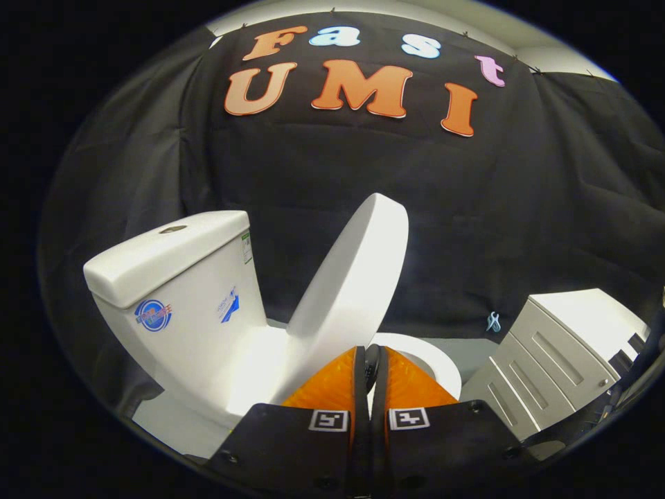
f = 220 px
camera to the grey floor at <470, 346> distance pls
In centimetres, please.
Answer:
109.8 centimetres
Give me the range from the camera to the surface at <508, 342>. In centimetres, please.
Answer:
47.1 centimetres
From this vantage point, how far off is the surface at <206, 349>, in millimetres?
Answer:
316 millimetres
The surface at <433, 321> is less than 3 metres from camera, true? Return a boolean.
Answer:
True
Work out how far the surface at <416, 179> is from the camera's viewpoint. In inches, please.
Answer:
36.8 inches
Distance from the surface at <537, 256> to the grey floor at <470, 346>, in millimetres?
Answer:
809 millimetres
